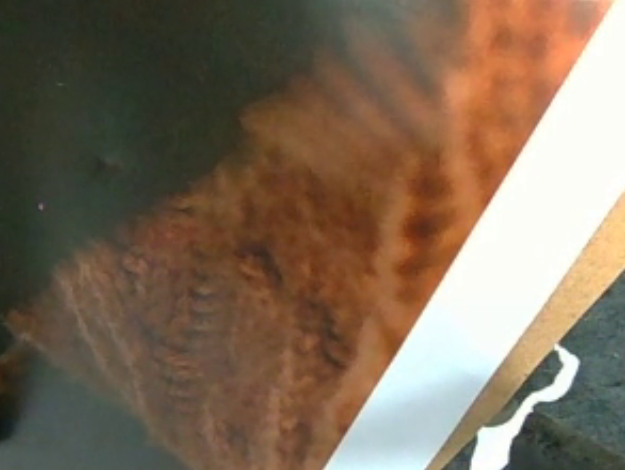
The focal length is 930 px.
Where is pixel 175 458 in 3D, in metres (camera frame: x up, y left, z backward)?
(-0.038, 0.023, -0.152)

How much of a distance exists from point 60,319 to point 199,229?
26mm

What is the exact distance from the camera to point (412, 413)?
15.0cm

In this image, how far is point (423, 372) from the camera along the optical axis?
14.6 centimetres

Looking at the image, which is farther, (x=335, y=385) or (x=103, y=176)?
(x=335, y=385)

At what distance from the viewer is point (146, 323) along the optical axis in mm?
137

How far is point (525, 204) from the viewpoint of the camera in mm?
132

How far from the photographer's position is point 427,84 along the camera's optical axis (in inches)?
4.79

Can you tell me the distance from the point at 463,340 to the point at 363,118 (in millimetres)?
41

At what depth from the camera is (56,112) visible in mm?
119

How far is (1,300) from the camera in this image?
13.3 centimetres

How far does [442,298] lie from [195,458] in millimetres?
50

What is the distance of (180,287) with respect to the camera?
13.5cm

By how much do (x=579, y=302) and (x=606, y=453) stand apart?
0.027m

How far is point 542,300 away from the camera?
14.0cm

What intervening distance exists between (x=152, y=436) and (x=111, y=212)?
0.043 m

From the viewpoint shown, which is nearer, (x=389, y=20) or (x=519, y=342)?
(x=389, y=20)

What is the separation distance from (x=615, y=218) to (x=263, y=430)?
64 mm

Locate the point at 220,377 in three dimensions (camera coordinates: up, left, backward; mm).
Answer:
(-23, 15, -144)

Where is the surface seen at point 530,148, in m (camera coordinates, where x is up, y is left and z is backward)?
(0.011, -0.029, -0.127)
